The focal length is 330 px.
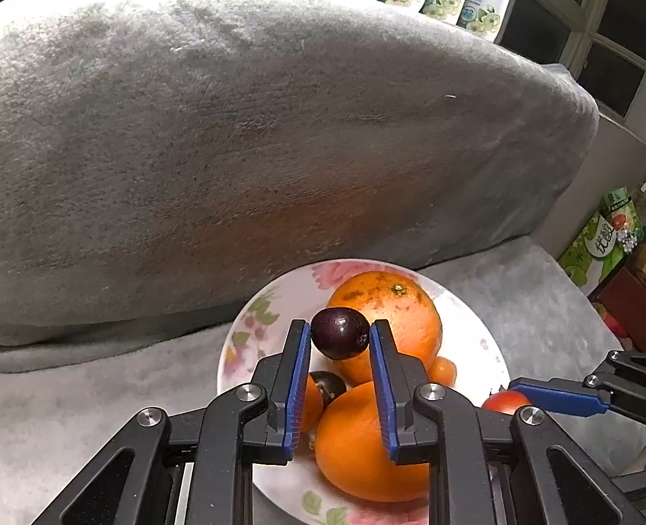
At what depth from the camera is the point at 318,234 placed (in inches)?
7.40

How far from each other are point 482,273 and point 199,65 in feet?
0.947

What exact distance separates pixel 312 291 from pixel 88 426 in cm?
17.2

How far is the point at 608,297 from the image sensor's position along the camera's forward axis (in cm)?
52.2

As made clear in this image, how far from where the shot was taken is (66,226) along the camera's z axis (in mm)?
100

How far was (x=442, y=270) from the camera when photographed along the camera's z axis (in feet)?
0.930

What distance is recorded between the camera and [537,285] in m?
0.292

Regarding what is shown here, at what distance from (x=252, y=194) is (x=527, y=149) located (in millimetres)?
227

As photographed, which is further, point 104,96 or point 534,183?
point 534,183

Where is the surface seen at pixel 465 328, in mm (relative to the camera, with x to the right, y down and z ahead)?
(99, 47, 213)

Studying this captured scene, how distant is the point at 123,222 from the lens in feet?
0.372

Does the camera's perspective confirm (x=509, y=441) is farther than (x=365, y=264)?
No

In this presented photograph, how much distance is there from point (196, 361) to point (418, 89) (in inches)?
7.85

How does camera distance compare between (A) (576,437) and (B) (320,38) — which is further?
(A) (576,437)

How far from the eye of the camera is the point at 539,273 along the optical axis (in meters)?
0.303

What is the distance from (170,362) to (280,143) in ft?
0.481

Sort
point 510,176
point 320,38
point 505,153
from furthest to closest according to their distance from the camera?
point 510,176
point 505,153
point 320,38

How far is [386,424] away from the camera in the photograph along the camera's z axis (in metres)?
0.075

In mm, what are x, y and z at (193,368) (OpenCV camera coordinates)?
(-80, 66, 185)

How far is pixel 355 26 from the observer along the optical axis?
0.361 feet

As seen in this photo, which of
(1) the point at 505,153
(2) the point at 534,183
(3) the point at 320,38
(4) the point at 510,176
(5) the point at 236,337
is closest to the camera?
(3) the point at 320,38

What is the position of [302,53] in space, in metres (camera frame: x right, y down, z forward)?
(-0.009, -0.079, 0.107)

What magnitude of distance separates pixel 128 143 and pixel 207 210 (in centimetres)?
4.6
